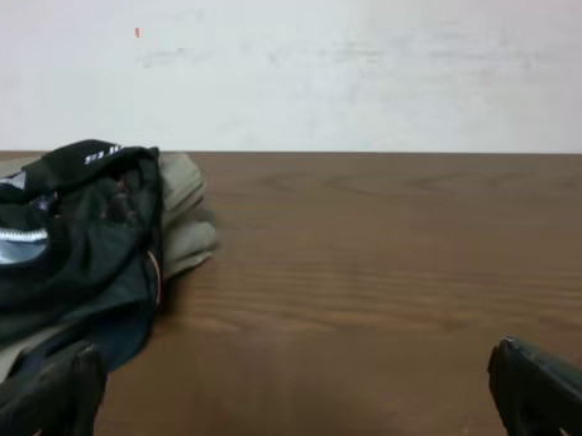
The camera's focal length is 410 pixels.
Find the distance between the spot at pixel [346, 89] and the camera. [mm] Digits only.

562

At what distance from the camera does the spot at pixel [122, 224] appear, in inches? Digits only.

10.7

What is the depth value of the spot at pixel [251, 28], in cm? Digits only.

52.6

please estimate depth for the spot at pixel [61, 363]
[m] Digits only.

0.080

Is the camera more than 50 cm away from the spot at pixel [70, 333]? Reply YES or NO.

NO.

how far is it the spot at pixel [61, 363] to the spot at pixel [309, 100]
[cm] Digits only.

53.3

